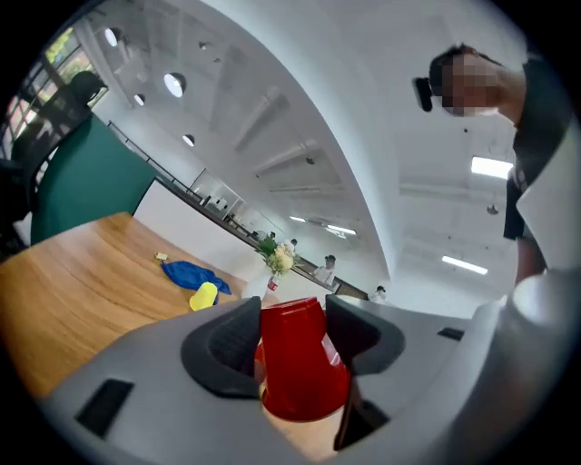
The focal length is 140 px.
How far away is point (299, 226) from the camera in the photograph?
6036 mm

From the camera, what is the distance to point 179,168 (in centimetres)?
392.5

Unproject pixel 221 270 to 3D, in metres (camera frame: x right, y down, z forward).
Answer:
(-0.401, 0.223, 0.721)

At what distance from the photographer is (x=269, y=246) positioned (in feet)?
1.922

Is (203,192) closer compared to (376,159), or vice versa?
(376,159)

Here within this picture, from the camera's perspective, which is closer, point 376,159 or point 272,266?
point 272,266

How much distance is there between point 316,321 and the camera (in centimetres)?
7.9

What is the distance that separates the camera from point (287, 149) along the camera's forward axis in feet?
11.073

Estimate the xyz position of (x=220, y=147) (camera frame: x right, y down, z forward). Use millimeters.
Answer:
(-2650, -3154, 4325)

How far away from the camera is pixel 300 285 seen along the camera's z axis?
1.141m

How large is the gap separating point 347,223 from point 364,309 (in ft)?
16.802

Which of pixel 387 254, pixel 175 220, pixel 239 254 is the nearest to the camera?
pixel 175 220

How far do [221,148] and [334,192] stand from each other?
4408mm

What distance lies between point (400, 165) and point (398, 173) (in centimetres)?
15.0

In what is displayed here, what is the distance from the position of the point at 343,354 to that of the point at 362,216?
204.0 cm

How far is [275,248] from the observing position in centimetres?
57.8

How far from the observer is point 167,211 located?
20.09 inches

